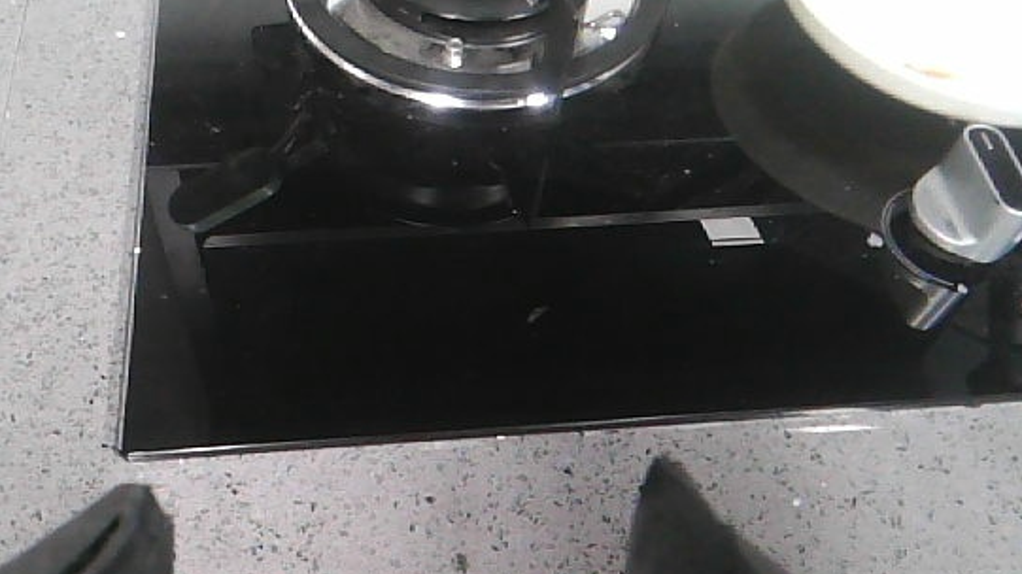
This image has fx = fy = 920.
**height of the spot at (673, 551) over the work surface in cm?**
17.9 centimetres

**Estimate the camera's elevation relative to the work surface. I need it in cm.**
28.1 centimetres

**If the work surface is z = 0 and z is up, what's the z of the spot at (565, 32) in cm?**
2.8 centimetres

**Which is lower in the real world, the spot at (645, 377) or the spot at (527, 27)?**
the spot at (645, 377)

